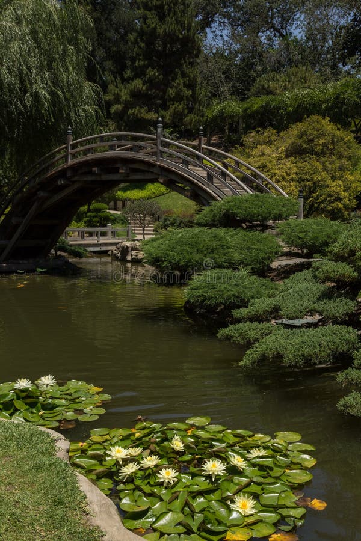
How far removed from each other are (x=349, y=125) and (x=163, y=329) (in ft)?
73.0

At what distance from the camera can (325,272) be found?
21.1 feet

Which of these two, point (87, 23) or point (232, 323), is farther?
point (87, 23)

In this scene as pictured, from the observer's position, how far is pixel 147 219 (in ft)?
93.7

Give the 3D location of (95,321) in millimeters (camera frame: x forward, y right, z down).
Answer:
(9438, -1486, 904)

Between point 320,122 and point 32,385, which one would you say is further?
point 320,122

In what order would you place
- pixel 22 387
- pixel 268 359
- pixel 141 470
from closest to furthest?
pixel 141 470 < pixel 22 387 < pixel 268 359

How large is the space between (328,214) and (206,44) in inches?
1139

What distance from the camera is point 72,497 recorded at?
10.2 ft

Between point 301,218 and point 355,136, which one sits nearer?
point 301,218

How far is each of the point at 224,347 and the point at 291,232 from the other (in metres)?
2.54

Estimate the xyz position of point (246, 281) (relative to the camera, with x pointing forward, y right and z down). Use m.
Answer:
(8.26, 1.01, 0.16)

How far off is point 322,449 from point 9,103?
13.7 metres

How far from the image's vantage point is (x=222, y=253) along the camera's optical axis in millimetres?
9117

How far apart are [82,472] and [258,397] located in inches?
93.3

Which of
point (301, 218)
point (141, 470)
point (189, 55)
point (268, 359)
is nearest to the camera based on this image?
point (141, 470)

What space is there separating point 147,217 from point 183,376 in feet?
72.3

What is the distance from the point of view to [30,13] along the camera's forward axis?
1527 centimetres

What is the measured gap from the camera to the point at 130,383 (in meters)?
6.04

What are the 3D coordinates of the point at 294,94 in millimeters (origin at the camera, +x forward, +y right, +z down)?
(28281, 6007, -9272)

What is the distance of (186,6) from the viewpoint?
1309 inches

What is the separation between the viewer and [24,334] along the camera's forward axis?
8383 millimetres

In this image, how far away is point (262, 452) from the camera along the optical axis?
3.94 metres
